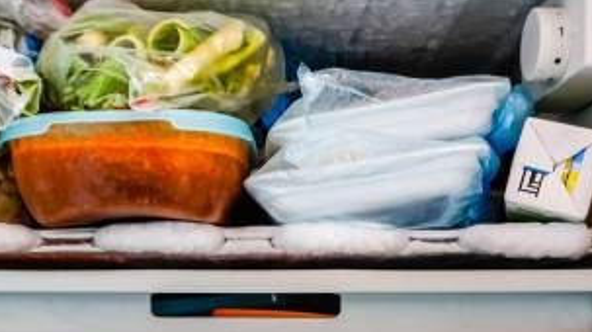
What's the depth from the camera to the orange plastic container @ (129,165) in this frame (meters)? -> 0.680 m, roughly.
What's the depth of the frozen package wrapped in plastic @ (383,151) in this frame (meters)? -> 0.703 m, roughly.
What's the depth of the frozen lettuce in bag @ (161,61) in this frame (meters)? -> 0.692 m, roughly.
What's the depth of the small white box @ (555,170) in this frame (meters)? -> 0.697 m, roughly.
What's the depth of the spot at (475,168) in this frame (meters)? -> 0.702 m, roughly.
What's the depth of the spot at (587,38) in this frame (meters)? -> 0.678 m, roughly.
